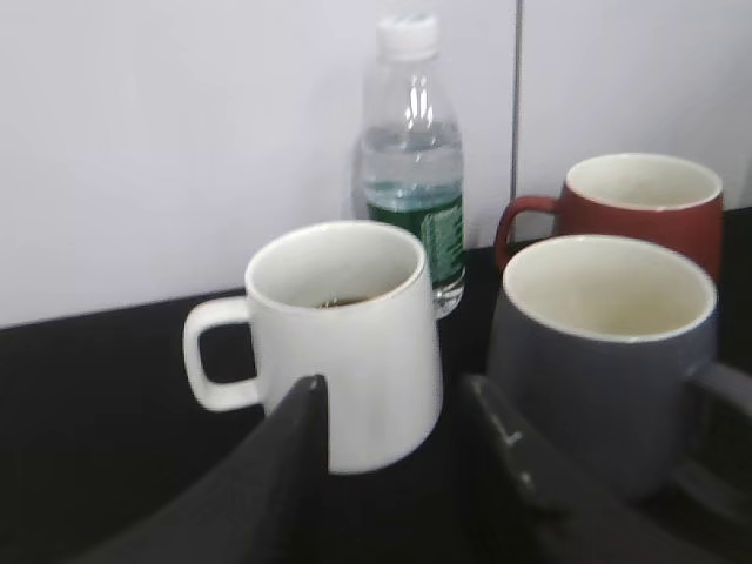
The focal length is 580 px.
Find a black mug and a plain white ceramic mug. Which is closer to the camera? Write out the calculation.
Black mug: at (589, 355), depth ≈ 20.1 cm
Plain white ceramic mug: at (374, 347), depth ≈ 22.6 cm
Comparison: 20.1 < 22.6
Answer: black mug
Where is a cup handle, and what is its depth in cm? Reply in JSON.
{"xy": [215, 396], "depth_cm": 26.8}
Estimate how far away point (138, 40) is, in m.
0.322
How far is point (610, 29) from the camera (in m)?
0.370
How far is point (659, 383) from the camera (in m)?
0.201
